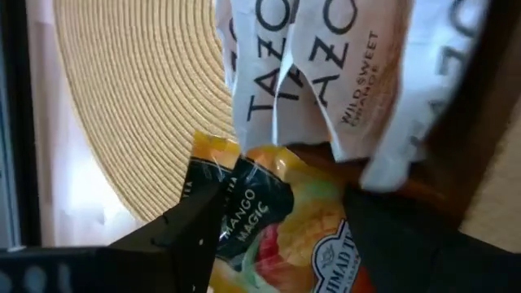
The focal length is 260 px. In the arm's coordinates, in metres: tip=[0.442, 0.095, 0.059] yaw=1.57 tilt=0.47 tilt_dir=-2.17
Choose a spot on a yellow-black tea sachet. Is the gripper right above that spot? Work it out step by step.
Yellow-black tea sachet: pixel (269, 224)
Spot straight below the gripper: (287, 195)
Offset right in the image ≈ -0.006 m
Offset up in the image ≈ -0.011 m
Image right, in the arm's axes = (cos(yaw), sin(yaw)) = (cos(1.57), sin(1.57)) = (0.001, 1.000)
Image up, in the arm's axes = (-sin(yaw), cos(yaw)) = (-1.000, 0.001)
Move = offset right * image right + offset up * image up = -0.006 * (0.001, 1.000) + (-0.011) * (-1.000, 0.001) = (0.011, -0.006) m
Target = tip + move = (0.442, 0.095) + (0.011, -0.006) = (0.453, 0.089) m
Distance to move = sqrt(0.011^2 + (-0.006)^2) = 0.013 m
Lined up (within 0.02 m)? 0.013 < 0.02, so yes
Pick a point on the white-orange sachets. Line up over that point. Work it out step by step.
White-orange sachets: pixel (342, 73)
Spot straight below the gripper: (287, 195)
Offset right in the image ≈ 0.025 m
Offset up in the image ≈ 0.043 m
Image right, in the arm's axes = (cos(yaw), sin(yaw)) = (cos(1.57), sin(1.57)) = (0.001, 1.000)
Image up, in the arm's axes = (-sin(yaw), cos(yaw)) = (-1.000, 0.001)
Move = offset right * image right + offset up * image up = 0.025 * (0.001, 1.000) + 0.043 * (-1.000, 0.001) = (-0.043, 0.025) m
Target = tip + move = (0.442, 0.095) + (-0.043, 0.025) = (0.399, 0.120) m
Distance to move = sqrt((-0.043)^2 + 0.025^2) = 0.050 m
Lined up before the move (within 0.02 m)? 0.050 >= 0.02, so no
